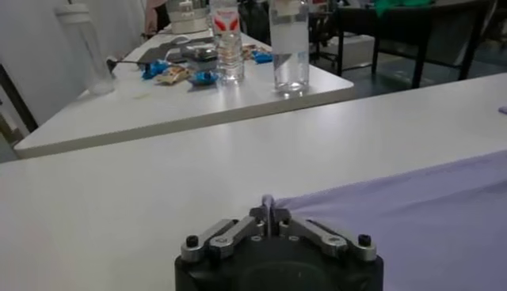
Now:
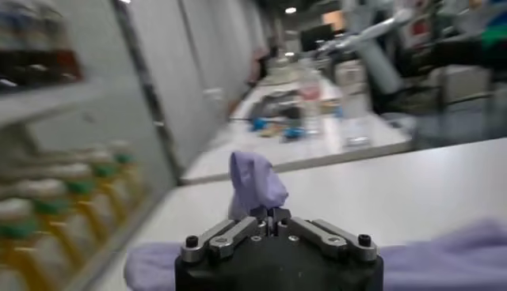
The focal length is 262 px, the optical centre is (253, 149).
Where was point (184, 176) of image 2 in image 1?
[25, 145]
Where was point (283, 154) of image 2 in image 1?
[193, 106]
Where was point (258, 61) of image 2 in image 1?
[155, 9]
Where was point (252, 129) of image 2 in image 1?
[147, 76]
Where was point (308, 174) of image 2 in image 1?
[232, 131]
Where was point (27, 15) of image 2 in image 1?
out of view
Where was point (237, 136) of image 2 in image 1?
[124, 85]
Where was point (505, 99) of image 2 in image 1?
[383, 68]
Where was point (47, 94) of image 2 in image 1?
out of view
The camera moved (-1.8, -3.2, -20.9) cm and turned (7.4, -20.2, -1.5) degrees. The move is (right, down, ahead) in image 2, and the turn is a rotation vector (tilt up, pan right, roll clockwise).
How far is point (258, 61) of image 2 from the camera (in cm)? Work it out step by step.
In image 1: (155, 9)
Lens distortion: small
With the camera's turn undone = (155, 9) rotated by (-7.4, 20.2, 1.5) degrees = (257, 56)
Shift in y = 56 − 61 = -5 px, too small to triangulate
Depth ≈ 450.2 cm
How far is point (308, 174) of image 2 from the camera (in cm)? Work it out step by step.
In image 1: (232, 131)
Lens distortion: small
With the camera's turn undone = (232, 131) rotated by (-7.4, 20.2, 1.5) degrees = (326, 166)
Shift in x = 326 − 308 = 18 px
Pixels from centre = 326 − 253 = 73 px
Depth = (focal length × move right − pixels from centre × move ahead) ÷ shift = (262 × (-1.8) − 73 × (-20.9)) ÷ 18 = (-471.6 − (-1525.7)) ÷ 18 = 1054.1 ÷ 18 = 58.6 cm
